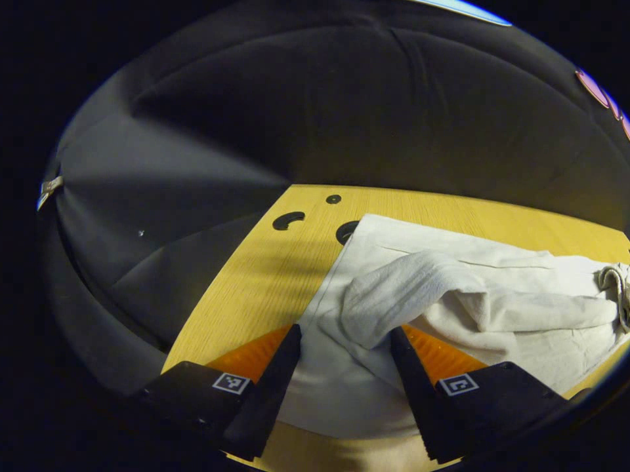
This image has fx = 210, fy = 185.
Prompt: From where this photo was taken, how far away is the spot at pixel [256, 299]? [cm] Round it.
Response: 17

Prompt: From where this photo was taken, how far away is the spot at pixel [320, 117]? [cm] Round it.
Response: 23

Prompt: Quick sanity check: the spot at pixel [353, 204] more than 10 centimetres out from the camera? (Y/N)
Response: Y

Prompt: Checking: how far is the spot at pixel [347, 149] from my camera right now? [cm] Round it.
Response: 27

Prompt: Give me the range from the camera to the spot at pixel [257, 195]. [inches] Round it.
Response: 14

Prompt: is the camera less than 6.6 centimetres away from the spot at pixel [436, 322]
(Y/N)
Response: N

